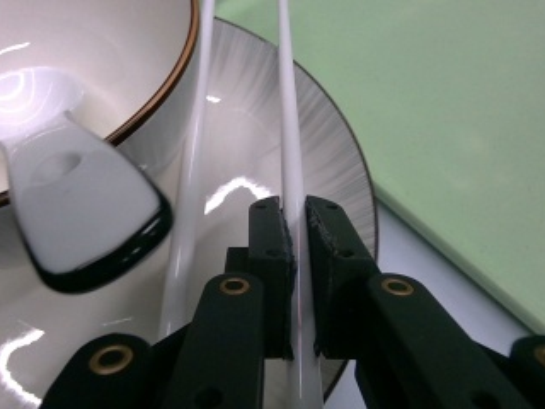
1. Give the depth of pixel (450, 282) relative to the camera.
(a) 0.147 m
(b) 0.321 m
a
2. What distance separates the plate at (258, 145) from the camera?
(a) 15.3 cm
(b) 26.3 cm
a
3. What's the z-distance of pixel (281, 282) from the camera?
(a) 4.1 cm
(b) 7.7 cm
b
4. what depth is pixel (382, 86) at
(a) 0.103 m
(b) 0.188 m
b
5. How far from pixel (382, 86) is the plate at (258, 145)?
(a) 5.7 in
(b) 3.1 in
b
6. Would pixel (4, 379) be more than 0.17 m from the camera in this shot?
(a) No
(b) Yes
a
